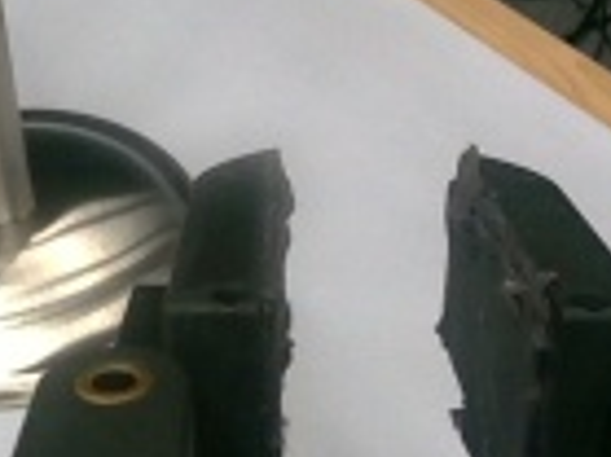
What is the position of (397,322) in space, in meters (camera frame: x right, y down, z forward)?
(0.034, 0.034, 0.353)

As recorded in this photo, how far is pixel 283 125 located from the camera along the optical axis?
417 mm

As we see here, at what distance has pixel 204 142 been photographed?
15.95 inches

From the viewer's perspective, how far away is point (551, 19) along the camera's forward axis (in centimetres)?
160.1

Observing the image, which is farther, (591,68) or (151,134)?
(591,68)

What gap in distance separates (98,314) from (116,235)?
3.6 cm

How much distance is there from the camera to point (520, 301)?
83mm

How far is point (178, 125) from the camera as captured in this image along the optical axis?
1.347 feet

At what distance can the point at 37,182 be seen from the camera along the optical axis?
36.7cm

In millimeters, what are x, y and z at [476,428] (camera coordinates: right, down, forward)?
(17, 20, 95)

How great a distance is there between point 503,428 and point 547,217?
0.020m

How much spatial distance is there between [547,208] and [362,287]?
0.270m

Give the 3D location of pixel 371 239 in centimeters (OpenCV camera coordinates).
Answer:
(2.6, 0.4, 37.8)

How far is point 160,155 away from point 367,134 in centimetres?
9.2

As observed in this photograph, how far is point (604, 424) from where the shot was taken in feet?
0.258

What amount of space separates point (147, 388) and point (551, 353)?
0.032 metres

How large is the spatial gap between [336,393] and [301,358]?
0.059ft

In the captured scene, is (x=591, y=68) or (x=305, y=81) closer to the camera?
(x=305, y=81)

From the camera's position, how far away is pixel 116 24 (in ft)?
1.492

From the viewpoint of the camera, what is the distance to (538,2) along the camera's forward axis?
5.351 ft
